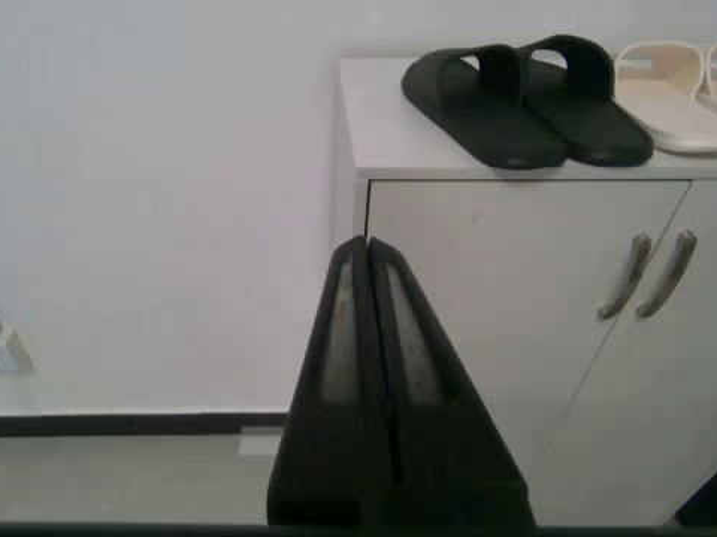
<question>Is it the case that pixel x=35, y=337 lies farther from the camera than pixel x=545, y=72? Return a boolean.</question>
<answer>True</answer>
<question>Is it the case that pixel x=36, y=372 lies farther from the camera than pixel x=553, y=236? Return a boolean.</question>
<answer>True</answer>
<question>Is it the case that pixel x=87, y=36 lies farther from the camera than pixel x=139, y=498? Return a boolean.</question>
<answer>False</answer>
<question>Looking at this photo, what's the depth of pixel x=405, y=64?</question>
<answer>Measured from the camera, pixel x=405, y=64 is 48.7 cm away.</answer>
<question>What is the Euclidean distance between pixel x=553, y=236 and pixel x=139, y=498?</question>
<answer>As the crow flies, pixel x=553, y=236 to pixel x=139, y=498 is 78.4 cm.</answer>
<question>how far between pixel x=36, y=372 and pixel x=405, y=64</question>
<answer>A string stretched from pixel x=36, y=372 to pixel x=405, y=64 would measure 72.8 cm.</answer>
